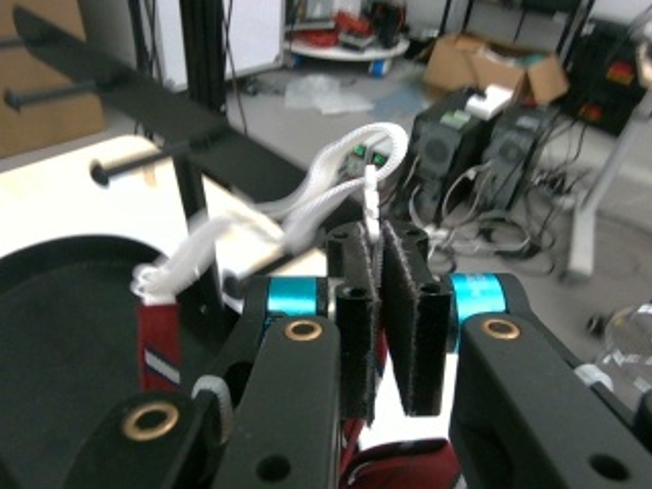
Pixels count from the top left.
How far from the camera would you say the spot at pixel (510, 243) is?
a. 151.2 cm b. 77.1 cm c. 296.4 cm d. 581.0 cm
a
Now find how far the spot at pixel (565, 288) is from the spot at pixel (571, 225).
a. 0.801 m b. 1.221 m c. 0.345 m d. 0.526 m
c
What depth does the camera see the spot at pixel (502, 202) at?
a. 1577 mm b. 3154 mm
a
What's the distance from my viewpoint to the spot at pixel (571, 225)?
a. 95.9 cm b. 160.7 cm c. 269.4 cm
b
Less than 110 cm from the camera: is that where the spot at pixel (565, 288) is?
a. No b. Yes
a
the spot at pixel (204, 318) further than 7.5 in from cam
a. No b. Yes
b
